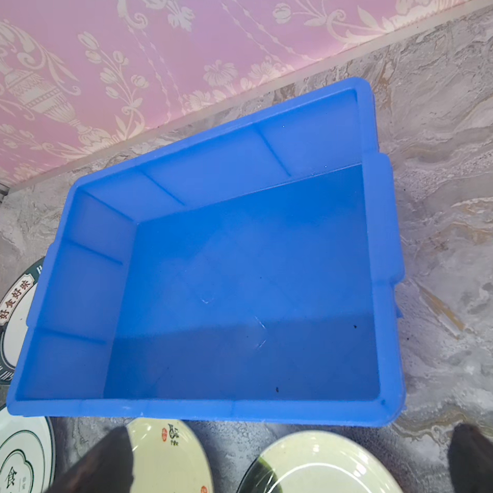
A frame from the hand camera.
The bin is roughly 0.24 m across.
